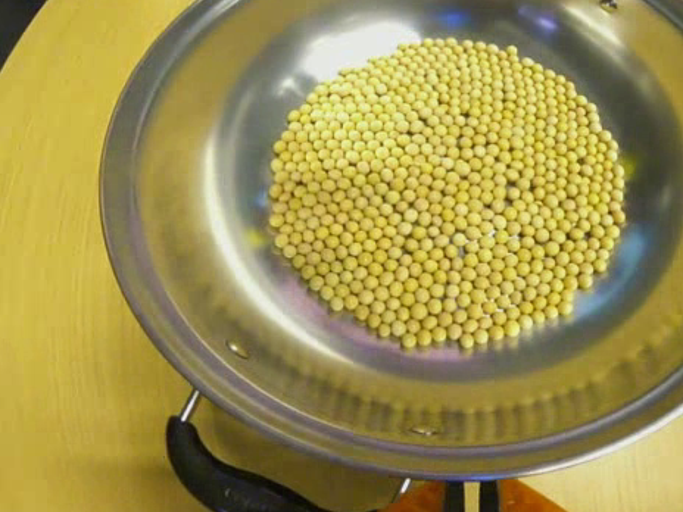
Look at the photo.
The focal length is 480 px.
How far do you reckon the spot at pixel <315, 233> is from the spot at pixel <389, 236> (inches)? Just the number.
1.2

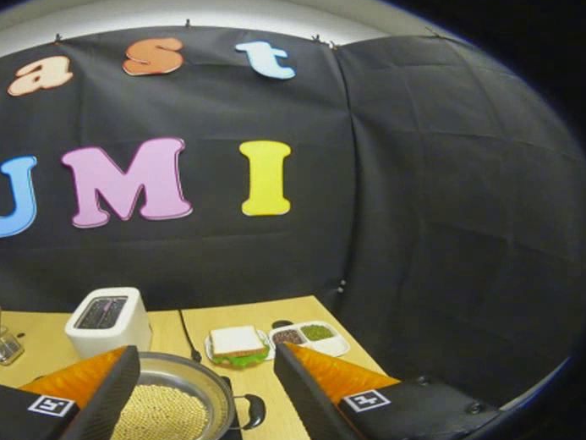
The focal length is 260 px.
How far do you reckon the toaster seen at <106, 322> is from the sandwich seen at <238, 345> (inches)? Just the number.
10.5

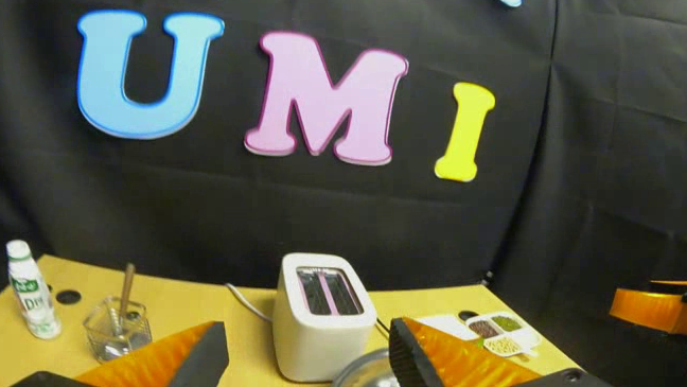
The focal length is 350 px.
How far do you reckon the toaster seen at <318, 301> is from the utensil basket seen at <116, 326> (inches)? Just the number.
12.4

